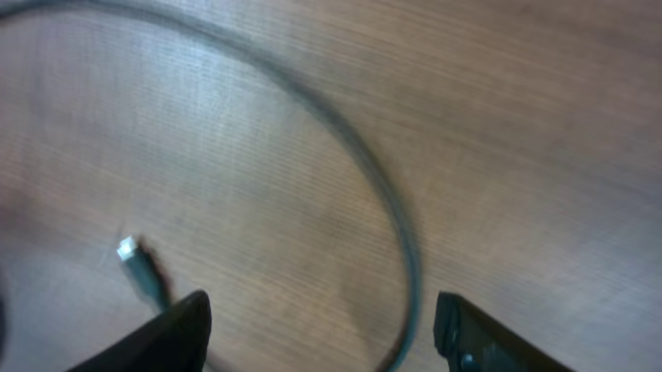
(1) Report the depth value at pixel (434, 35). Tell me briefly.
Solution: Maybe 132 mm.
(2) Calculate the distance from pixel (434, 35) to pixel (506, 33). Tell me briefly.
Solution: Roughly 26 mm.
(3) Find the real distance, not the image one, between pixel (86, 348) and pixel (317, 26). Tell me briefly.
Solution: Approximately 205 mm.
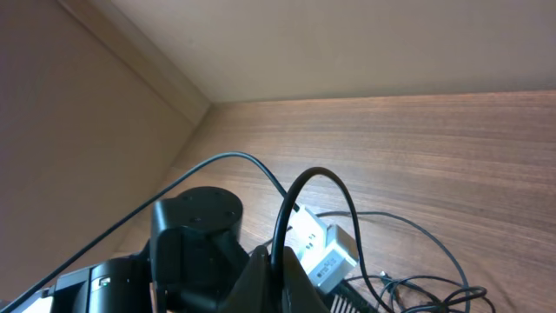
(4) Report the depth value at pixel (302, 280). Tell me briefly.
Solution: Maybe 69 mm.
(5) Calculate the distance from pixel (179, 69) to pixel (354, 103). Tell me briefly.
Solution: Roughly 586 mm.
(6) Find the real distance, not the image one, between pixel (528, 131) and pixel (309, 80). Tell me briefly.
Solution: Approximately 431 mm.
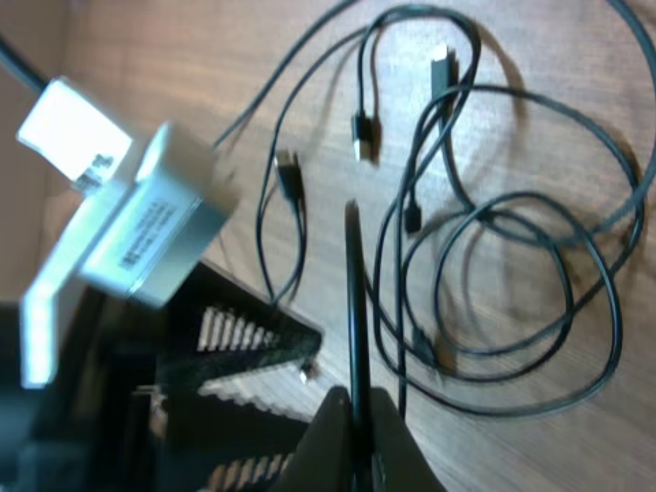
(7) Report the depth value at pixel (56, 299). Tell me briefly.
Solution: Maybe 131 mm.
(8) Calculate the distance from pixel (413, 343) to pixel (189, 122). Tell me briefly.
Solution: Roughly 326 mm.
(9) Find the real distance, not the image one, between pixel (641, 391) and pixel (69, 436). Tell me briefly.
Solution: Approximately 212 mm.
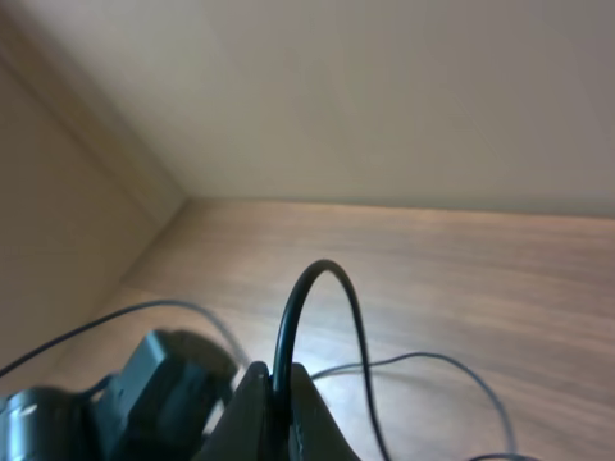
(10) Report the depth value at pixel (132, 95). Tell me briefly.
Solution: Maybe 801 mm.
(11) Calculate the distance from pixel (602, 249) to pixel (509, 421). Tell me briefly.
Solution: Roughly 234 mm.
(12) Find the real distance, not the image one, between pixel (607, 392) and pixel (374, 379). Tell me briefly.
Solution: Approximately 229 mm.
